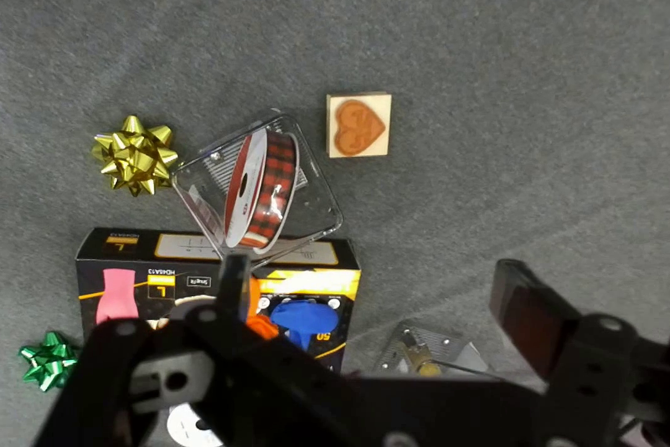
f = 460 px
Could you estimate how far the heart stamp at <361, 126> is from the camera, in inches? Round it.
15 in.
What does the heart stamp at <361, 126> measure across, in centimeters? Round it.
4 cm.
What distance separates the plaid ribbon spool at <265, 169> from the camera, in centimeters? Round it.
31 cm.
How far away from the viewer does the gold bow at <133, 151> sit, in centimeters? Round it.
37 cm.
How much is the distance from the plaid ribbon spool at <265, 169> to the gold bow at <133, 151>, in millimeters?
126 mm.
